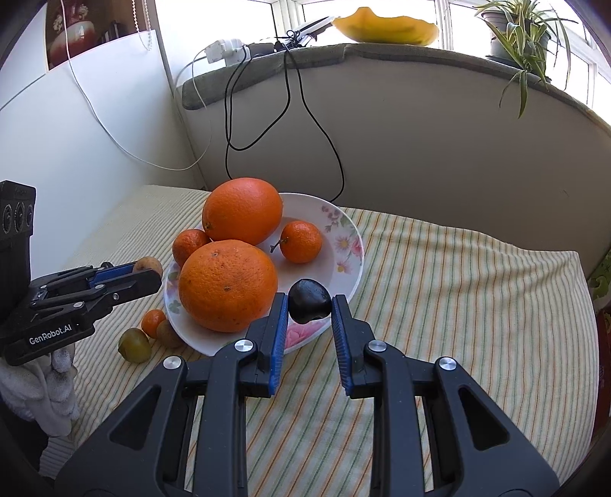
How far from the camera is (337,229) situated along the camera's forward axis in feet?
0.68

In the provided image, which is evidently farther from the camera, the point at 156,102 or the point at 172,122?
the point at 172,122

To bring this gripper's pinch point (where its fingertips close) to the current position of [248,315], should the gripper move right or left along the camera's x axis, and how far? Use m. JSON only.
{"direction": "left", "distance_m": 0.039}

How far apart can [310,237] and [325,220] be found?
0.111ft

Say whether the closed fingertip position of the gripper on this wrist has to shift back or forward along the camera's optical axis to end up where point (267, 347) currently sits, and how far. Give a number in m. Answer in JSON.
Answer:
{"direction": "back", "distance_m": 0.051}

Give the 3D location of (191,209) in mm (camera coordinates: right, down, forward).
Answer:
(-172, -48, 316)

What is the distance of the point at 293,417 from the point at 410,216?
421 millimetres

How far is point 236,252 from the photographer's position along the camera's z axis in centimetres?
15.3

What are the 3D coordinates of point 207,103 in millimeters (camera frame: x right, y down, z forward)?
(-227, -313, 429)

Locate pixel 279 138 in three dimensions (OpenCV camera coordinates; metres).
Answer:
(-0.057, -0.209, 0.439)

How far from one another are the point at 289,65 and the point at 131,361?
1.511 feet

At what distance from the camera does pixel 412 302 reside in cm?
17.0

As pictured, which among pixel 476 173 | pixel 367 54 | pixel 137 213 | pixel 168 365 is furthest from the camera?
pixel 137 213

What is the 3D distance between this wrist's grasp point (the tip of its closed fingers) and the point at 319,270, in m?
0.07

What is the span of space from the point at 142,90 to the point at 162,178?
24.3 cm

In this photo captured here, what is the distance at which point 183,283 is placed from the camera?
143 mm

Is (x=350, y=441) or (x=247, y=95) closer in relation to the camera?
(x=350, y=441)

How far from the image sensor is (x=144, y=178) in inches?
17.94

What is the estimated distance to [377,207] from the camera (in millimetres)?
463

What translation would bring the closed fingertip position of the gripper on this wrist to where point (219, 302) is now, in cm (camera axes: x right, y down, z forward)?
(-5.5, 0.1, 0.5)

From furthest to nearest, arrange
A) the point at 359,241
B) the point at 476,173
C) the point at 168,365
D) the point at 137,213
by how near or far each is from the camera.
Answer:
1. the point at 137,213
2. the point at 476,173
3. the point at 359,241
4. the point at 168,365

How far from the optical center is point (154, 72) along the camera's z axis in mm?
373

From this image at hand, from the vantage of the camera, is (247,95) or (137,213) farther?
(247,95)

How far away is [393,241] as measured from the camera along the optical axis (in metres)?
0.22

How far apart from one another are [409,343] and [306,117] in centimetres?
39.2

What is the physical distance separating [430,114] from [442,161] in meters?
0.09

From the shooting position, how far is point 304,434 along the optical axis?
11.3cm
